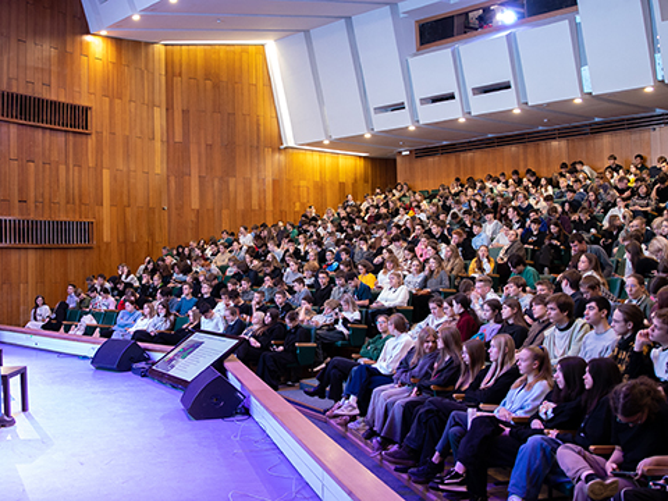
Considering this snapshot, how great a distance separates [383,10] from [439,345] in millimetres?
9372

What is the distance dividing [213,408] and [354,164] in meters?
13.1

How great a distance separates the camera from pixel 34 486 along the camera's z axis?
3427 millimetres

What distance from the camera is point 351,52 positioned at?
13252mm

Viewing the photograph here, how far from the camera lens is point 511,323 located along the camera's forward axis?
4.88 metres

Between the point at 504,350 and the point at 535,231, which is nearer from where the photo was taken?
the point at 504,350

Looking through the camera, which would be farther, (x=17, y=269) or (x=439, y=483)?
(x=17, y=269)

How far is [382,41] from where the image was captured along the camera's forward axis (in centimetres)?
1280

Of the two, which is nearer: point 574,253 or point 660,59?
point 574,253

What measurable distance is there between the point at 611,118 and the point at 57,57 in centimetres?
1050

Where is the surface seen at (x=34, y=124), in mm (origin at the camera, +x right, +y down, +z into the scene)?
(-5098, -2141, 11243)

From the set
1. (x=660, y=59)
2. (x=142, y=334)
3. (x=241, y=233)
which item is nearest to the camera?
(x=142, y=334)

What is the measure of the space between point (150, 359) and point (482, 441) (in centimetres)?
473

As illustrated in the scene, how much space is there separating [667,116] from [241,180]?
8.49m

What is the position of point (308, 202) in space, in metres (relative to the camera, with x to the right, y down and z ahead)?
(-0.63, -1.15, 16.23)

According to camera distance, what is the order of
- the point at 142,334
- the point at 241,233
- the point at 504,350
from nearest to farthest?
the point at 504,350, the point at 142,334, the point at 241,233

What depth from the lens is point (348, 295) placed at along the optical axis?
22.3 feet

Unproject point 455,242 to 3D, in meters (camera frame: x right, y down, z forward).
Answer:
(1.48, -0.09, 8.44)

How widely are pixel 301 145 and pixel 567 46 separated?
20.5ft

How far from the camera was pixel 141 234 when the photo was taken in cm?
1297

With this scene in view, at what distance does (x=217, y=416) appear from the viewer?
4928mm

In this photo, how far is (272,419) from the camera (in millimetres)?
4362

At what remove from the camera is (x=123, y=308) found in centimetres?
985
